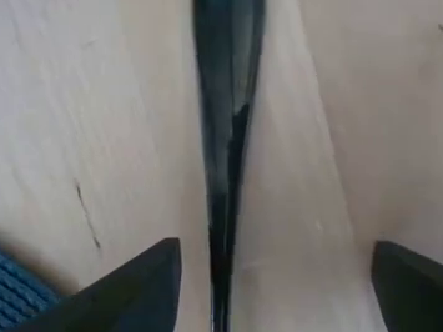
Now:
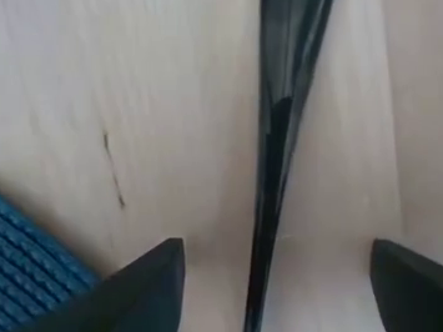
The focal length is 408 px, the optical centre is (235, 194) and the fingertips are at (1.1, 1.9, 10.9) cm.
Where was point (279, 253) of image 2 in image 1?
[242, 282]
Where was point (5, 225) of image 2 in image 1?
[2, 272]
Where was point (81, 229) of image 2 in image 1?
[65, 271]
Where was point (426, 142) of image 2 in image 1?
[368, 165]
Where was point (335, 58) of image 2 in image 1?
[271, 94]
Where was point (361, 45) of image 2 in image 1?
[294, 82]
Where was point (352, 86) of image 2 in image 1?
[290, 118]
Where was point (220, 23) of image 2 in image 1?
[164, 80]
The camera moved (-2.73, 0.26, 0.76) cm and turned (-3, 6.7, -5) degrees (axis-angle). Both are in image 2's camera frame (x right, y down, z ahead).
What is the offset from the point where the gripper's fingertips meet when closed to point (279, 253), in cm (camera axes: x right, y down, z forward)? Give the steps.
Match in image 1: (242, 282)
Lens distortion: small
With the camera's turn undone = (242, 282) rotated by (3, -6.7, 5) degrees = (188, 259)
Disparity in x = 188 - 279 = -91 px
Pixels from centre = 188 - 235 = -47 px
Depth = (focal length · move right - pixels from centre · move ahead) / disparity = (408 · (-2.73) - (-47) · 0.76) / (-91) = (-1113.84 - (-35.72)) / (-91) = -1078.12 / (-91) = 11.8 cm
Right of the camera = (x - centre x) · depth / focal length = (279 - 235) · 11.8 / 408 = 1.3 cm
Down from the camera = (y - centre y) · depth / focal length = (253 - 194) · 11.8 / 408 = 1.7 cm
Offset = (right, down, depth) - fingertips = (1.3, 1.7, 11.8) - (1.1, 1.9, 10.9) = (0.2, -0.2, 0.9) cm
Would closing now pinch that exact spot? maybe
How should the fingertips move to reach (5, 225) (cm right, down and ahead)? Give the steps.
Match in image 1: (2, 272)
Lens distortion: small
With the camera's turn undone = (2, 272) rotated by (3, -6.7, 5) degrees = (-70, 231)
Disparity in x = -70 - 5 = -75 px
Pixels from centre = -70 - 235 = -305 px
Depth = (focal length · move right - pixels from centre · move ahead) / disparity = (408 · (-2.73) - (-305) · 0.76) / (-75) = (-1113.84 - (-231.8)) / (-75) = -882.04 / (-75) = 11.8 cm
Right of the camera = (x - centre x) · depth / focal length = (5 - 235) · 11.8 / 408 = -6.7 cm
Down from the camera = (y - centre y) · depth / focal length = (225 - 194) · 11.8 / 408 = 0.9 cm
Offset = (right, down, depth) - fingertips = (-6.7, 0.9, 11.8) - (1.1, 1.9, 10.9) = (-7.8, -1.0, 0.9) cm
Would closing now pinch that exact spot? no
